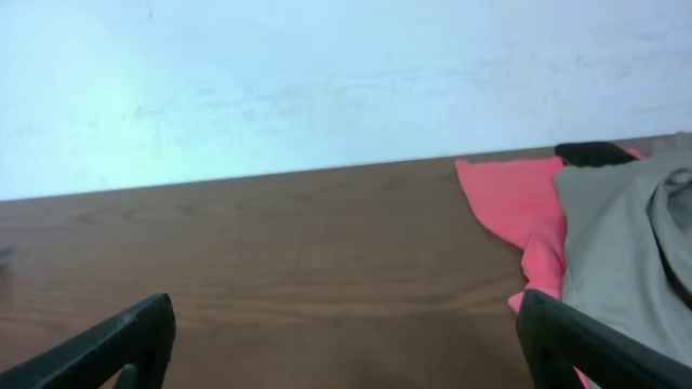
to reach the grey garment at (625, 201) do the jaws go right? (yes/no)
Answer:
Yes.
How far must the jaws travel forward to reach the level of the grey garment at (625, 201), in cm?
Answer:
Around 21.4 centimeters.
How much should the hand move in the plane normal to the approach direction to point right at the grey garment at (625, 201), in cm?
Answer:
Right 25.5 centimeters / down 6.7 centimeters.
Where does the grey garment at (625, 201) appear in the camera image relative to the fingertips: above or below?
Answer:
Above.
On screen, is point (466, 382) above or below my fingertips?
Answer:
Below.
